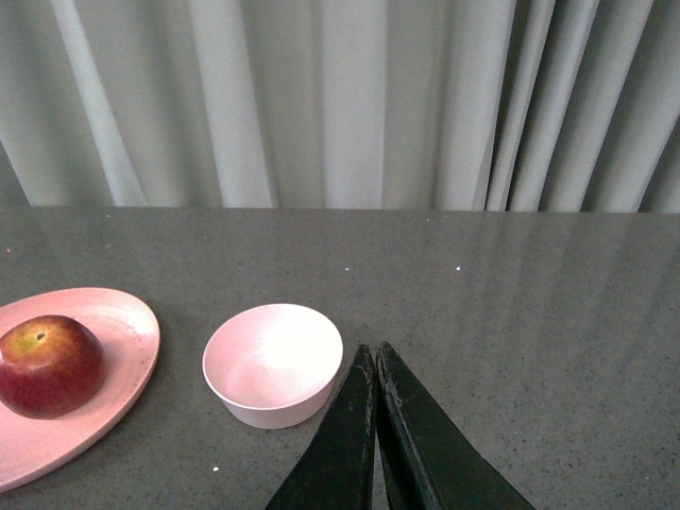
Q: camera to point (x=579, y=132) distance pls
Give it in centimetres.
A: It's roughly 60.1 cm from the lens.
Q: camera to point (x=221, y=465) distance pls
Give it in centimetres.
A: It's roughly 32.7 cm from the lens.
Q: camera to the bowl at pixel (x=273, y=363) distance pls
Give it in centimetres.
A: It's roughly 41.3 cm from the lens.
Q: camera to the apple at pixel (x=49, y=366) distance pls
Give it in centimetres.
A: It's roughly 33.8 cm from the lens.
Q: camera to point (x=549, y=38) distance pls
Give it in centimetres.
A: It's roughly 53.1 cm from the lens.
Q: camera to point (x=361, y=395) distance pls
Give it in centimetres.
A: It's roughly 8.0 cm from the lens.
